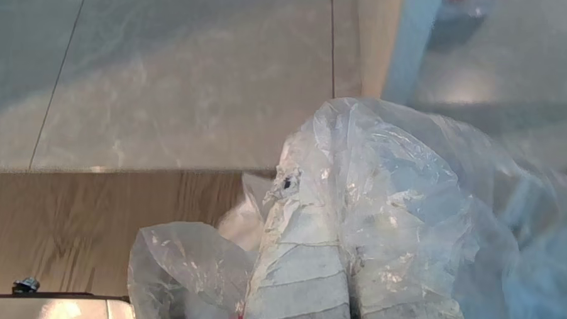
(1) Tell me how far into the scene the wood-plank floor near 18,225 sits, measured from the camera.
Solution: 77.7 cm
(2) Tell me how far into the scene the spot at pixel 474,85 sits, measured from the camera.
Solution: 82.3 cm
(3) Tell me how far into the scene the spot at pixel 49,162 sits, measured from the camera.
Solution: 82.6 cm
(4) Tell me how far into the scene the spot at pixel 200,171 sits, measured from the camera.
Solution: 79.2 cm
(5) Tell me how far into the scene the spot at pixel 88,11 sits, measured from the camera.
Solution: 98.7 cm
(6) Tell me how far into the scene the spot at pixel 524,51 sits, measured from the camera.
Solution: 84.6 cm
